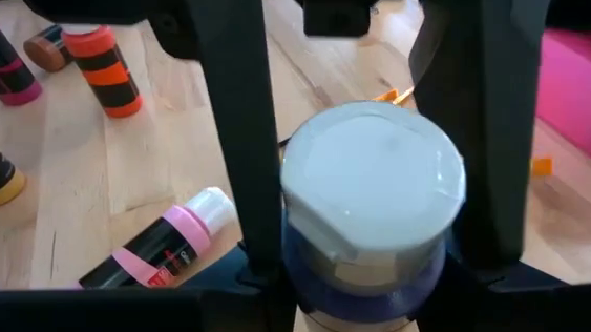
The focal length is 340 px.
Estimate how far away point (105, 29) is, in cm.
26.1
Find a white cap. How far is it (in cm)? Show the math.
Location: (210, 205)
Edge pixels: (198, 193), (225, 224)
Apparent size = sqrt((225 - 198)^2 + (224 - 193)^2) = 41 px
Real size ≈ 2.6 cm
Depth = focal length * real size / apparent size = 340 * 2.6 / 41 = 21.6 cm
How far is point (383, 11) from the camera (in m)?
0.46
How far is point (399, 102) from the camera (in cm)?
32.4
